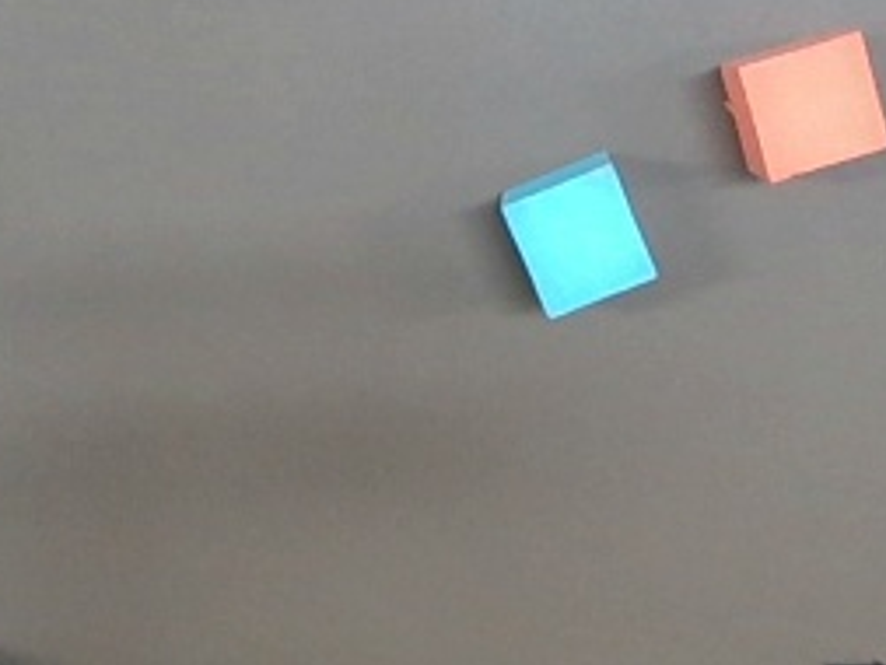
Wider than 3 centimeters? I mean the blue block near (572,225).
yes
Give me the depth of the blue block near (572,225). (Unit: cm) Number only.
66.2
